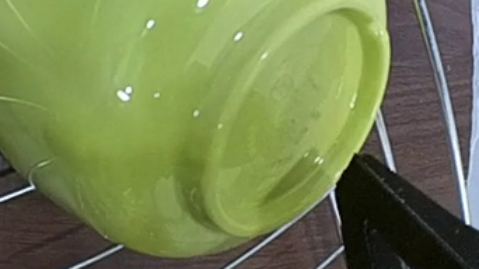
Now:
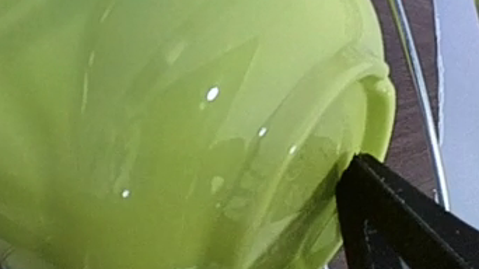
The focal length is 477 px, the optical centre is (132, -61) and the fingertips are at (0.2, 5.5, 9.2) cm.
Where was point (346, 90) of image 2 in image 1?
[329, 15]
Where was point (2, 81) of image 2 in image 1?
out of view
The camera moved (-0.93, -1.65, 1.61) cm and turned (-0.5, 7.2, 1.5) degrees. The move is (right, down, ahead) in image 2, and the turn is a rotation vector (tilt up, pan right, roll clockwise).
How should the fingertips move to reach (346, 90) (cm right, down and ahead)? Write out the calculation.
Same point in image 1: (329, 15)
Lens distortion: too large to triangulate
Depth by eye ≈ 7.8 cm
Right of the camera ≈ 3.9 cm
Down from the camera ≈ 2.8 cm
Offset = (right, down, depth) − fingertips = (3.9, 2.8, 7.8) − (0.2, 5.5, 9.2) = (3.7, -2.7, -1.4) cm
Between the fingers? no
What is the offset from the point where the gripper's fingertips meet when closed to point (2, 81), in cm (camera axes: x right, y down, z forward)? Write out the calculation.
Same point in image 1: out of view, so can't triangulate
Depth by eye ≈ 7.7 cm
Right of the camera ≈ -2.2 cm
Down from the camera ≈ 2.5 cm
Offset = (right, down, depth) − fingertips = (-2.2, 2.5, 7.7) − (0.2, 5.5, 9.2) = (-2.4, -3.0, -1.5) cm
Between the fingers? no
